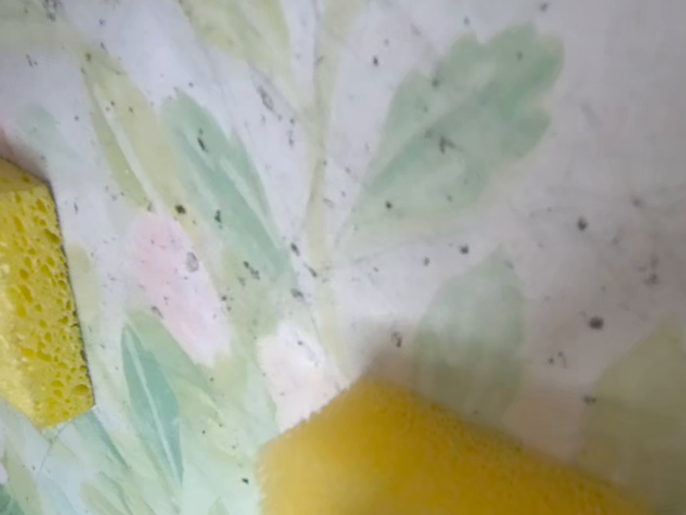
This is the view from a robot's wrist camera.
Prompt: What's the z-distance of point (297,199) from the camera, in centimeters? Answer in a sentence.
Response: I'd estimate 11 cm.

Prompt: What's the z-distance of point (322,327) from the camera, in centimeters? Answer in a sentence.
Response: I'd estimate 12 cm.

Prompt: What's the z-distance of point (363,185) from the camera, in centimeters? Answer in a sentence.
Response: I'd estimate 10 cm.

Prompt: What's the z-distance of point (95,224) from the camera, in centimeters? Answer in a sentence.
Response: I'd estimate 17 cm.

